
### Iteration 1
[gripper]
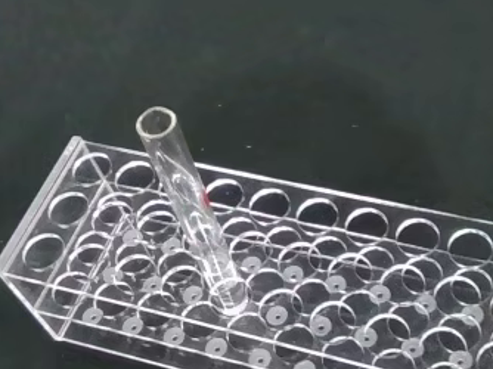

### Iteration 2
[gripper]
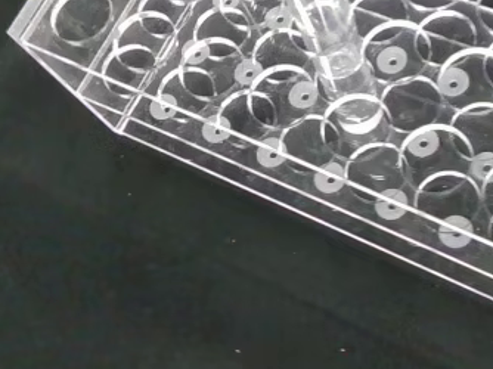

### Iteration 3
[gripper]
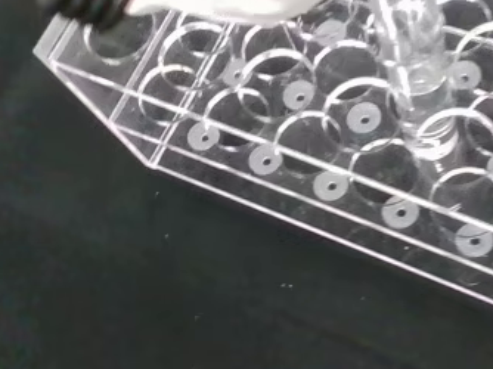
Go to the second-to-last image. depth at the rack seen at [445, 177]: 30 centimeters.
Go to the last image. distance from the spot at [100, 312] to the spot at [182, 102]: 7 centimeters.
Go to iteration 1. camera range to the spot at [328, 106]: 54 centimeters.
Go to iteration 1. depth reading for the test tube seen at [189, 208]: 39 centimeters.
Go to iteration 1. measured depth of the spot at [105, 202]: 48 centimeters.
